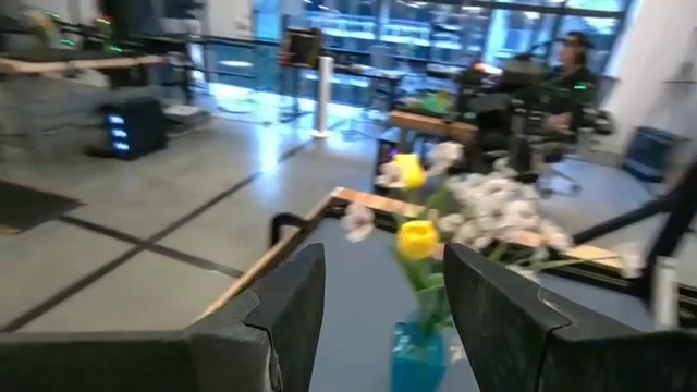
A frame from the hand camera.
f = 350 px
Depth check: is point (75, 194) in front of point (142, 149) from the camera's point of view?
1) No 2) Yes
2)
distance from camera to point (584, 168)?
1) 4.14 meters 2) 2.42 meters
1)
How far is point (280, 200) from where the picture was taken?
1) 4.37 meters 2) 1.59 meters 3) 7.24 meters 4) 2.64 meters
4)
Could you estimate how far point (115, 229) is from the camera?
1) 2.13 meters 2) 0.88 meters 3) 3.31 meters 4) 1.37 meters
1)
